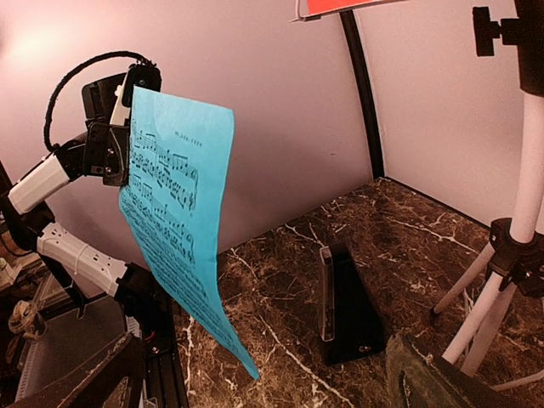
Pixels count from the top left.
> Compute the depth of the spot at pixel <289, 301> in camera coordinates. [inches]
22.0 inches
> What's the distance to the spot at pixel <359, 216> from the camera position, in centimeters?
73.1 centimeters
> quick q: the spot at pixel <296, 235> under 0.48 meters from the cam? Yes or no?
no
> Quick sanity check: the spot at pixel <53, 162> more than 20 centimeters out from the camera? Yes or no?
yes
